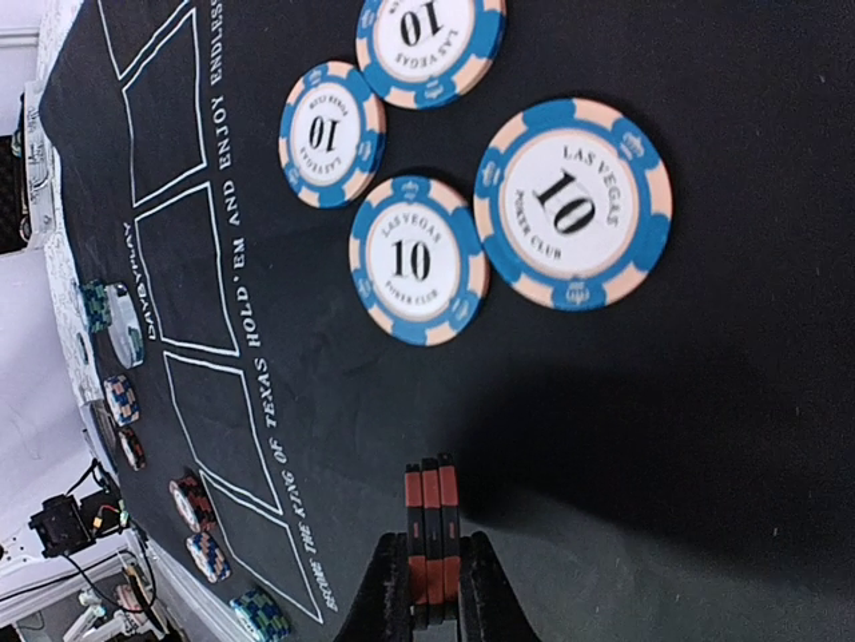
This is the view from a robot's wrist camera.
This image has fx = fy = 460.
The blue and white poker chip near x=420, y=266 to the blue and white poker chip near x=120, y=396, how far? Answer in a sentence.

The distance is about 320 mm.

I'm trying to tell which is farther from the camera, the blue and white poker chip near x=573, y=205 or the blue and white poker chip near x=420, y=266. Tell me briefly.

the blue and white poker chip near x=420, y=266

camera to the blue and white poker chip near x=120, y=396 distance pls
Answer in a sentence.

It's about 300 mm away.

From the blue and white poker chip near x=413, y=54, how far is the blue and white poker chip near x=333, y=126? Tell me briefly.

Close to 30 mm.

